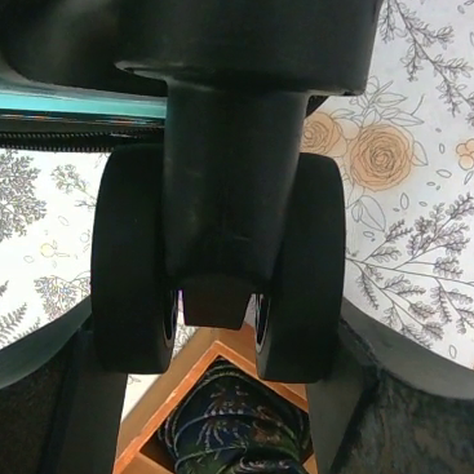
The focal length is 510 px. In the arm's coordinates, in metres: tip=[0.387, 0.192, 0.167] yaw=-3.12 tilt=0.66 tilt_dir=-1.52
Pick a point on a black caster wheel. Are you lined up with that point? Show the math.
Black caster wheel: at (298, 311)
Going straight down, the gripper lands at: (216, 283)
Error right in the image ≈ 0.018 m
Error up in the image ≈ 0.011 m, after correcting for the viewing angle (in raw pixels, the point is below the landing spot)
Image right, in the arm's axes = (cos(yaw), sin(yaw)) = (cos(-3.12), sin(-3.12)) = (-1.000, -0.022)
Image up, in the arm's axes = (-sin(yaw), cos(yaw)) = (0.022, -1.000)
Move = error right × image right + error up × image up = 0.018 × (-1.000, -0.022) + 0.011 × (0.022, -1.000) = (-0.018, -0.011) m
Target = tip + move = (0.387, 0.192) + (-0.018, -0.011) = (0.369, 0.181) m
Distance to move = √((-0.018)² + (-0.011)²) = 0.021 m
Lined up (within 0.02 m)? 0.021 ≥ 0.02, so no
